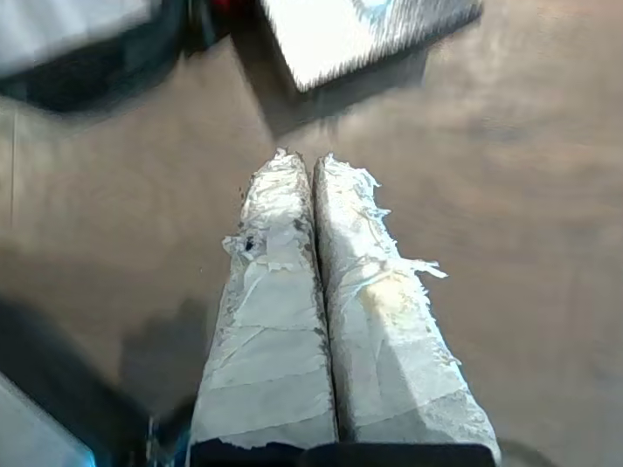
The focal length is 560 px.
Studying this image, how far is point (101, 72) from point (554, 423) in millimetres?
621

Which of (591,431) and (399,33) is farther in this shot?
(591,431)

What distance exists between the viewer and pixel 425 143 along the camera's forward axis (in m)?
0.619

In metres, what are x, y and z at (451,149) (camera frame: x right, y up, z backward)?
(0.147, 0.090, -0.623)

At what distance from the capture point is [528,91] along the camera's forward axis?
623 millimetres

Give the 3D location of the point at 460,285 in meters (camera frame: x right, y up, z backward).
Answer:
(0.160, -0.057, -0.645)

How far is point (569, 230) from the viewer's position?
64.9 cm

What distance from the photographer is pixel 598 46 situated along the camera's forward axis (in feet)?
2.052

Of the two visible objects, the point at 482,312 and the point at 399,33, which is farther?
the point at 482,312

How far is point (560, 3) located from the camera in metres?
0.616

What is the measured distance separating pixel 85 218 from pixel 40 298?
0.338ft

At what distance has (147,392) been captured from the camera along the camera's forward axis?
62.5 centimetres

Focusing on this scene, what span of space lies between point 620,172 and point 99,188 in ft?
1.862

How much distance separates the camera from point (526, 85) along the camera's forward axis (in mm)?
622

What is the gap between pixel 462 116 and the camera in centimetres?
61.9

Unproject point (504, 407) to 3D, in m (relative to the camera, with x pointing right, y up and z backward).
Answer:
(0.215, -0.197, -0.673)

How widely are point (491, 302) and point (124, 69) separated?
461 millimetres

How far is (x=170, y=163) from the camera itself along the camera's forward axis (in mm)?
596

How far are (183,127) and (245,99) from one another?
73 millimetres

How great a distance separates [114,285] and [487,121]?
0.441 metres

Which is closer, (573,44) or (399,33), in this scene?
(399,33)
